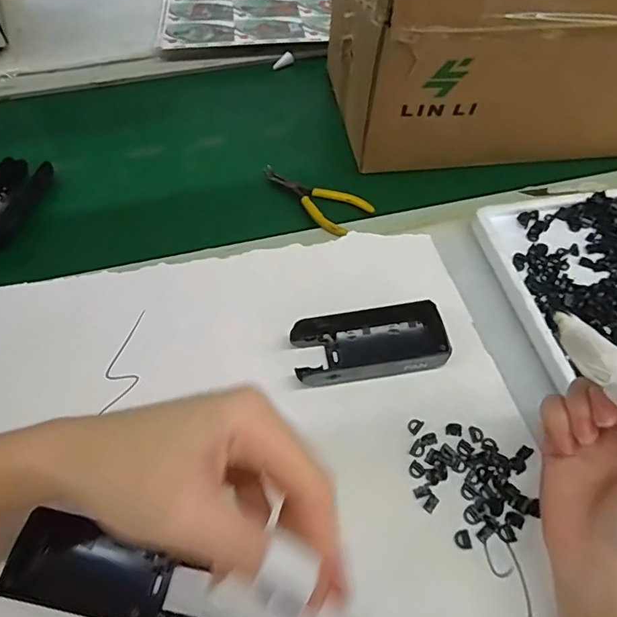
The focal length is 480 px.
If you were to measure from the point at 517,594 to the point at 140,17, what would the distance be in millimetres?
755

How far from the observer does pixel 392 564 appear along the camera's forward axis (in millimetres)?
303

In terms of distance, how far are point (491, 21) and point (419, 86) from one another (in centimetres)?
7.2

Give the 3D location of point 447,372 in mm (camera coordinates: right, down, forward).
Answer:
(99, 44, 359)

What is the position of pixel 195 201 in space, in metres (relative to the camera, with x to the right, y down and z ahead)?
(-0.115, -0.109, 0.472)

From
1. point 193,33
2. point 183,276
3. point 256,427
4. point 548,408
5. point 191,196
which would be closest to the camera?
point 256,427

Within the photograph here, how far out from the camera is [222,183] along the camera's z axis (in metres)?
0.488

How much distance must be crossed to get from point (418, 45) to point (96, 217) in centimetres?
32.7

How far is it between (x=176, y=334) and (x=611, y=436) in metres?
0.289

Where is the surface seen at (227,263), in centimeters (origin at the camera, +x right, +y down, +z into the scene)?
(-6.9, -3.9, 40.4)

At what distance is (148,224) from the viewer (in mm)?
445

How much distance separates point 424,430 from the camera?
0.339 metres

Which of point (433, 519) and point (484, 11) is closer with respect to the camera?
point (433, 519)

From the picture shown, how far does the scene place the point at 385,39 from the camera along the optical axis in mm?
374

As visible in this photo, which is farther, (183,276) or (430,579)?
(183,276)

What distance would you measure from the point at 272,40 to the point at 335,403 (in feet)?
1.619

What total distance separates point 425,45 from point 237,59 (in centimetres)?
32.0

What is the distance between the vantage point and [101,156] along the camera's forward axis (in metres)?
0.480

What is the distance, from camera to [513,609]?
11.60 inches

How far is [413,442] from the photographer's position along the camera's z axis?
337 mm

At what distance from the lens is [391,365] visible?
0.350 metres

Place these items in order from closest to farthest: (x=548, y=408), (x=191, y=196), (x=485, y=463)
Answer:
(x=548, y=408), (x=485, y=463), (x=191, y=196)

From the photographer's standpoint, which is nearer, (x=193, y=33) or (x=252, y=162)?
(x=252, y=162)
